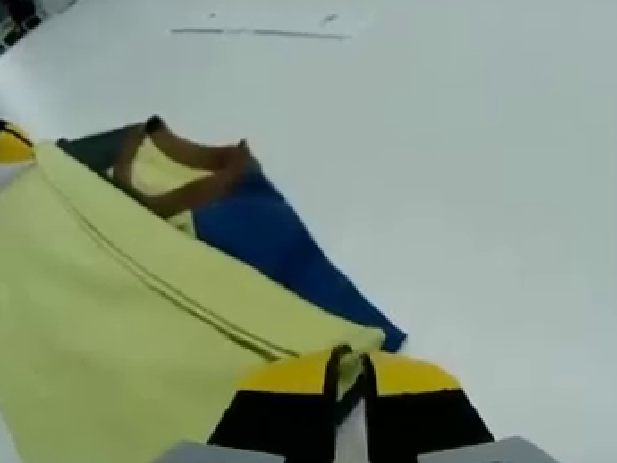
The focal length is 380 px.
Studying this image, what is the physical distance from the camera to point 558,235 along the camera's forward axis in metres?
0.149

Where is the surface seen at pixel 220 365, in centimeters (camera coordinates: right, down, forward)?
(-3.7, 5.6, 14.9)

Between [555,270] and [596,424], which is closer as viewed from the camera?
[596,424]

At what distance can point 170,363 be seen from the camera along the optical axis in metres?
0.156

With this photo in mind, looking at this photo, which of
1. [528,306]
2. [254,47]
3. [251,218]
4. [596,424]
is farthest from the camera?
[254,47]

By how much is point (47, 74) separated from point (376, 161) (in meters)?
0.718

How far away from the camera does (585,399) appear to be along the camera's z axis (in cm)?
10.5

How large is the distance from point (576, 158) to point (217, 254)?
0.199 meters

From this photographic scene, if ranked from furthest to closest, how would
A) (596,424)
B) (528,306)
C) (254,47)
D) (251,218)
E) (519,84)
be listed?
1. (254,47)
2. (519,84)
3. (251,218)
4. (528,306)
5. (596,424)

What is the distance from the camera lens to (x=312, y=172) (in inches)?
8.44

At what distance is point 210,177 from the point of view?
0.224m

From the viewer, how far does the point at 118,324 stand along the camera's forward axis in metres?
0.177

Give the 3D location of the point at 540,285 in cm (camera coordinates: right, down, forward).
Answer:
(9.8, 2.5, 13.9)

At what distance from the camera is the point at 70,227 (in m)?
0.234

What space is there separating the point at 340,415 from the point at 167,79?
352mm

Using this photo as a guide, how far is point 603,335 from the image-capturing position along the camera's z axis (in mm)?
116

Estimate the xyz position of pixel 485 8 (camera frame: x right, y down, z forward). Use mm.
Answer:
(172, -220, 298)

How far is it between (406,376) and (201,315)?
0.329 ft

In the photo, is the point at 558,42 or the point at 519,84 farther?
the point at 558,42

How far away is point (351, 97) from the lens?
0.250 meters

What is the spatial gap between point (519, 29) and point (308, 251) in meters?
0.275

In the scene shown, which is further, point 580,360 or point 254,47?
point 254,47

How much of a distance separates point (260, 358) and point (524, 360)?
0.104 metres
